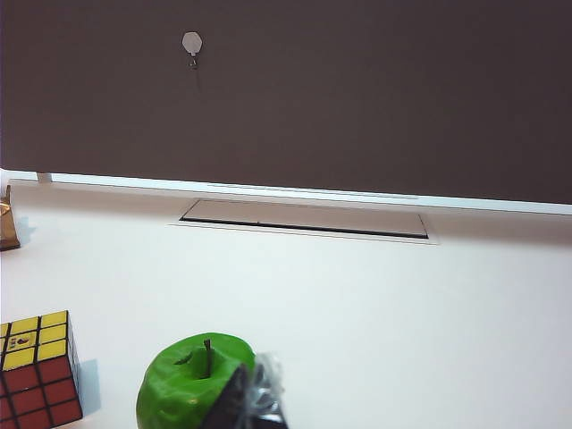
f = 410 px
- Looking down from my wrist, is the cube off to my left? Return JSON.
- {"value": true}
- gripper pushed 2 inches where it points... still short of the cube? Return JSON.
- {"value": true}
